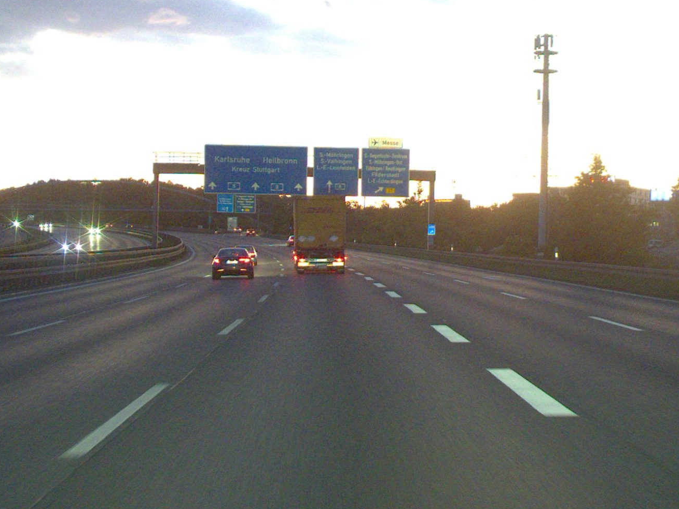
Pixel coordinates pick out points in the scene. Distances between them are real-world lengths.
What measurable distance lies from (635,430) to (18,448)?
15.9 feet

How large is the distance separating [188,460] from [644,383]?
7.44m

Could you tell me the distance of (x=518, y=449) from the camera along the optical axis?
12.9 metres

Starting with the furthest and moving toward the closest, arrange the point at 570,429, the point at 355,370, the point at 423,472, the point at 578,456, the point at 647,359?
the point at 647,359, the point at 355,370, the point at 570,429, the point at 578,456, the point at 423,472

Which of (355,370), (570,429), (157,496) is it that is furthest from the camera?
(355,370)

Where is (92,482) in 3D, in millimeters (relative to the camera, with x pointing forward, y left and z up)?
(11051, 1534, -1408)

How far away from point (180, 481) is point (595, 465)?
2854 millimetres

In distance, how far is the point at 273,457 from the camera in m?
12.4

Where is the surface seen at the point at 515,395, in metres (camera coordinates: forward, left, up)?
(17.46, -1.73, -1.38)

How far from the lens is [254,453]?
12721mm

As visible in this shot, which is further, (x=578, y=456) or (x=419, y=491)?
(x=578, y=456)

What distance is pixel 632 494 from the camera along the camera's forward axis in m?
10.6

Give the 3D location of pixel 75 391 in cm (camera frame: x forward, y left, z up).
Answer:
(1804, 267, -139)

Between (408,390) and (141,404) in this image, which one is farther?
(408,390)

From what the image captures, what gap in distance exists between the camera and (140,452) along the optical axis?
12.7m

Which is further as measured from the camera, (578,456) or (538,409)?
(538,409)

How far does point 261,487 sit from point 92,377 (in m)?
9.12

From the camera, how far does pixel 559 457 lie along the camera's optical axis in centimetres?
1265

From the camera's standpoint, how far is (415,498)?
10.5m

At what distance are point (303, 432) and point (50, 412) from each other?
2895 millimetres

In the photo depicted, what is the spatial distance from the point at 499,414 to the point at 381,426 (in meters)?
1.55

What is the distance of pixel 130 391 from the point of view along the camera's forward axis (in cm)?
1794

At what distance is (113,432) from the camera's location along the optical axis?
14.2 meters
